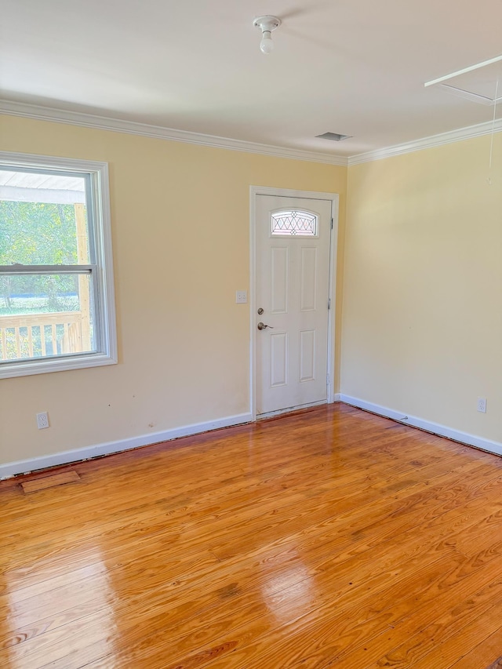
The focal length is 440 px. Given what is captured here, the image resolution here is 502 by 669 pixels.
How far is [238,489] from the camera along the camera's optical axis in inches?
120

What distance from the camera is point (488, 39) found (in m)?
2.08

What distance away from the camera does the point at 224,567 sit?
7.41 ft

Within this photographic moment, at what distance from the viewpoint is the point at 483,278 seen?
354 cm

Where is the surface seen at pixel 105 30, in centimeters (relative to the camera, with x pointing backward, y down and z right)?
(-197, -135, -64)

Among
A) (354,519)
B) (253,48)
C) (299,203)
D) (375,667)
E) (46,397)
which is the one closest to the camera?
(375,667)

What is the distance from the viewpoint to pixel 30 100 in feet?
9.45

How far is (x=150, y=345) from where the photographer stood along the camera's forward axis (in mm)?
3701

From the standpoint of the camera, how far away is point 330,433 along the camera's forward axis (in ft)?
13.3

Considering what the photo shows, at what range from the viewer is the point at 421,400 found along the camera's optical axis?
13.5ft

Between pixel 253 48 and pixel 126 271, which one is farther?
pixel 126 271

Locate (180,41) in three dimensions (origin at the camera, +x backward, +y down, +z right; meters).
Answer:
(-2.08, -1.37, -0.33)

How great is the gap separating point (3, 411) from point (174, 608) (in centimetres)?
195

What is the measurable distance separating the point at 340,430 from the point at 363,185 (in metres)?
2.43

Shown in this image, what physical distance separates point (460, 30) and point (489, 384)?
258 cm

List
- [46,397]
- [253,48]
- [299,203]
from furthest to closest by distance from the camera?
[299,203], [46,397], [253,48]

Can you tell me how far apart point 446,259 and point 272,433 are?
215cm

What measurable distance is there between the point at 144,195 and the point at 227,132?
2.80 ft

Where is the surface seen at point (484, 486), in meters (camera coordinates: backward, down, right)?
(-3.04, 1.04, 1.60)

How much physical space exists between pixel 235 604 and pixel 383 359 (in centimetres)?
295

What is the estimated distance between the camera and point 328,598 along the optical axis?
2.05 metres

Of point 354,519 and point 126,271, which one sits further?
point 126,271

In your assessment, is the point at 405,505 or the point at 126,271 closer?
the point at 405,505
